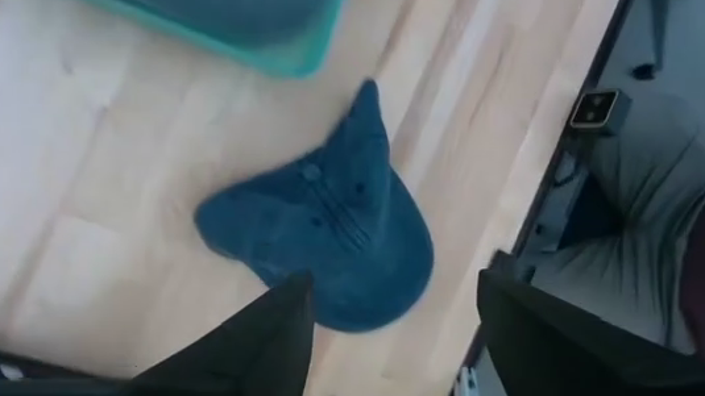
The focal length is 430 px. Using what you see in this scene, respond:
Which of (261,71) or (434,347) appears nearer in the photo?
(261,71)

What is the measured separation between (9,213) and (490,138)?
1.457ft

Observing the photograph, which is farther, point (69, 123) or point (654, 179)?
point (654, 179)

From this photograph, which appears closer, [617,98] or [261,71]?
[261,71]

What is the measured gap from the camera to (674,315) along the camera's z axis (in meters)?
0.823

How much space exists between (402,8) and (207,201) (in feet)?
0.857

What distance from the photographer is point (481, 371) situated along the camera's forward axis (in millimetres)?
485

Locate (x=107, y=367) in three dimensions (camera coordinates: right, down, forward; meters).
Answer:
(-0.209, 0.145, 0.357)

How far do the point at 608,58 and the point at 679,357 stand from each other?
1.806 ft

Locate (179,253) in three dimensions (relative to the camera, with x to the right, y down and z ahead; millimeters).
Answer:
(-150, 48, 368)

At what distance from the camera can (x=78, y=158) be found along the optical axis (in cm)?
33.7

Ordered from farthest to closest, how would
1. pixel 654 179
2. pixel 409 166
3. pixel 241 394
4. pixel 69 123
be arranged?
pixel 654 179 > pixel 409 166 > pixel 69 123 > pixel 241 394

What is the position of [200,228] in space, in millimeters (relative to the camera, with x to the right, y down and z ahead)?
(-120, 24, 337)

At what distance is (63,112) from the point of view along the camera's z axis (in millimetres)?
331

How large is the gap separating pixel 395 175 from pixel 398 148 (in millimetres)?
29

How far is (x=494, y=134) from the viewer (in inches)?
18.35

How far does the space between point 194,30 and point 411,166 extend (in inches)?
9.14

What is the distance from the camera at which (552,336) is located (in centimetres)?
7.1

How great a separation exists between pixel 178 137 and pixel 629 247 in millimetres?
870

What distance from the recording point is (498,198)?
1.558 feet

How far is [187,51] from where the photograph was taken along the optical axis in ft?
1.172

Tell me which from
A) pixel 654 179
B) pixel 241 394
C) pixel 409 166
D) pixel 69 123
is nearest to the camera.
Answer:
pixel 241 394

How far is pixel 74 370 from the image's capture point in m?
0.349
